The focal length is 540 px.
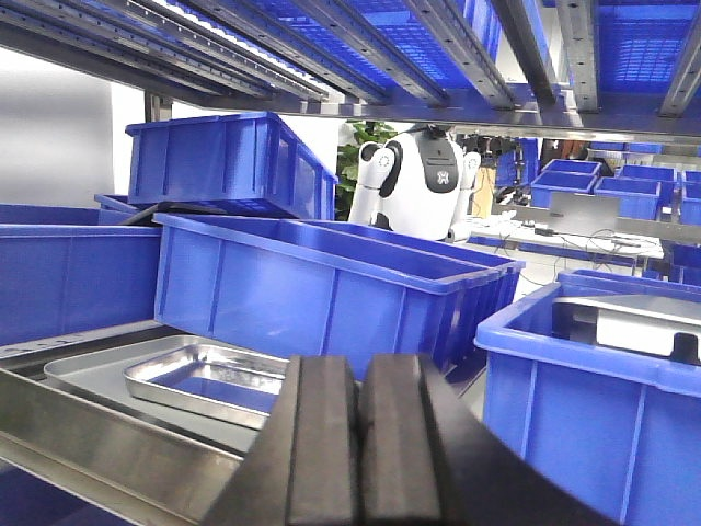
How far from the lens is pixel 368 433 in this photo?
9.5cm

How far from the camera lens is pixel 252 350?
0.75 m

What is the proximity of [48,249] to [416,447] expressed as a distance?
0.74m

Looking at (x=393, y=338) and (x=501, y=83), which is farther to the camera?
(x=501, y=83)

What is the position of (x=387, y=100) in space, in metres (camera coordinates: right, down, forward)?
(0.091, -0.349, 1.302)

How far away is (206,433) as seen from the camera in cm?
50.0

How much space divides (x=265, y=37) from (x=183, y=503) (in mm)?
734

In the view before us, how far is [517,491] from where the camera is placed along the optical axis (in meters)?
0.07

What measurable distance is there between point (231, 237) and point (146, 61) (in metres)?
0.68

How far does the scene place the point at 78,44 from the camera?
1.08 metres

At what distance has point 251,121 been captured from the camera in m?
1.04

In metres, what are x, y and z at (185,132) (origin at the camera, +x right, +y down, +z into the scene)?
(-0.330, -0.229, 1.098)

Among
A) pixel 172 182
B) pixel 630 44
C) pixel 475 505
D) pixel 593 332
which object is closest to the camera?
pixel 475 505

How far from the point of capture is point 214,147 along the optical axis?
1.07 m

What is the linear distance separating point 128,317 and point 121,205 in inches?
15.16

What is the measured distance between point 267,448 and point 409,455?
0.075 ft

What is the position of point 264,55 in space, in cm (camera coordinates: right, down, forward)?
(-17.0, -38.3, 109.5)

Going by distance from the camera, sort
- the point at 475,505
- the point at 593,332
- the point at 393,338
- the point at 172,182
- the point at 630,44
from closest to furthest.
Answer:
1. the point at 475,505
2. the point at 593,332
3. the point at 393,338
4. the point at 630,44
5. the point at 172,182

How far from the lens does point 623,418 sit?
380 millimetres

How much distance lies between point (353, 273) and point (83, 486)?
14.33 inches

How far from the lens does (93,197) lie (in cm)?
122.1

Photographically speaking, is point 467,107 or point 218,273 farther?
point 467,107

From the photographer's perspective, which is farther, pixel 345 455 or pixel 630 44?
pixel 630 44
